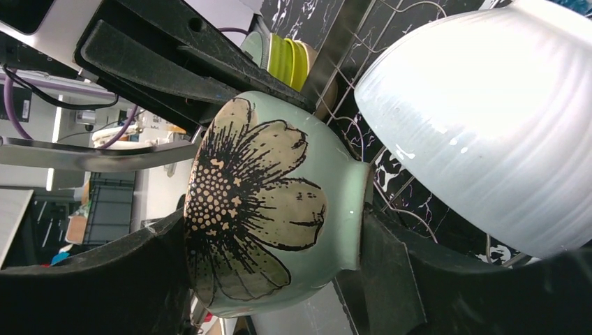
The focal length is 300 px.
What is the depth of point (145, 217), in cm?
256.3
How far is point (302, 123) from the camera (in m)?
0.12
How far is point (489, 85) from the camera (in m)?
0.10
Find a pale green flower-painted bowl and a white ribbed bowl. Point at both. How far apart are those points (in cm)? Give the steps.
Pale green flower-painted bowl: pixel (280, 184), depth ≈ 11.4 cm
White ribbed bowl: pixel (473, 93), depth ≈ 10.0 cm
Offset in the image plane ≈ 7.2 cm
Depth offset = 11.4 - 10.0 = 1.4 cm
Straight-line distance = sqrt(offset in the image plane^2 + depth offset^2) = sqrt(7.2^2 + 1.4^2) = 7.3 cm
